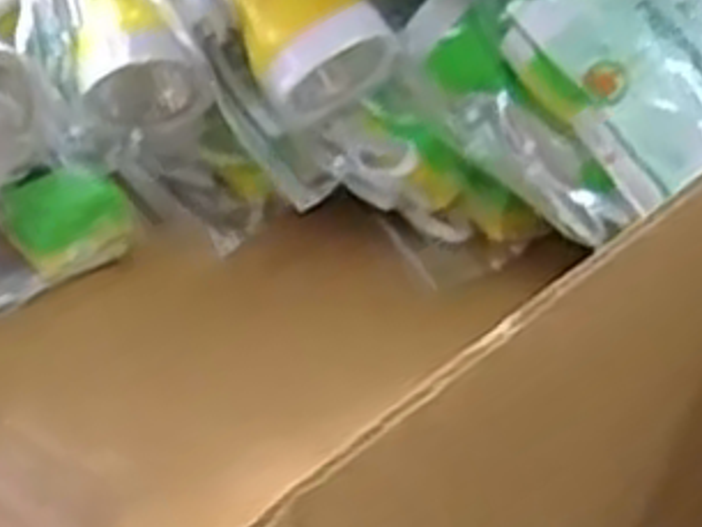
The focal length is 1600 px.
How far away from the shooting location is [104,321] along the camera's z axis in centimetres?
58.3

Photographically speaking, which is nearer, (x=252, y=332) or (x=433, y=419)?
(x=433, y=419)

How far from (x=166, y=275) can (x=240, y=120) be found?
0.065 m

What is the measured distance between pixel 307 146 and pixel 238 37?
0.163 ft

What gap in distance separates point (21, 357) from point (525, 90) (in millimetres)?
213

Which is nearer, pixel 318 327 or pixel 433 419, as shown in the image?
pixel 433 419

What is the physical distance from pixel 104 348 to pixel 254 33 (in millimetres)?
134

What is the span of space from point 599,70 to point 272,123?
12.4 centimetres

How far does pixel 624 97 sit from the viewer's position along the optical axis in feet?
1.935

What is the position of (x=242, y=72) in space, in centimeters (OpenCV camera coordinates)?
(-4.2, -7.4, 61.8)

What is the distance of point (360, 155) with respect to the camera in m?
0.616

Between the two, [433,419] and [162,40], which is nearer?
[433,419]

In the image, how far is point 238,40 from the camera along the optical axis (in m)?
0.617

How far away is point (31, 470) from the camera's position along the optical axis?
0.503 meters

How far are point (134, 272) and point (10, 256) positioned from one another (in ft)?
0.158

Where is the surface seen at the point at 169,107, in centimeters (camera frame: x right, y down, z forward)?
(-7.2, -6.2, 62.9)

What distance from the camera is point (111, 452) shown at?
0.518 metres

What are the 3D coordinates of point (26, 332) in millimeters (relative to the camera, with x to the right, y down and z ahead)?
(-117, 25, 566)

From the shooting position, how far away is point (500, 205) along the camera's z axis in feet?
2.107

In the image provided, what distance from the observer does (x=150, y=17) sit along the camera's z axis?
61.5 centimetres

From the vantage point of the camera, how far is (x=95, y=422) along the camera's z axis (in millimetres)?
533
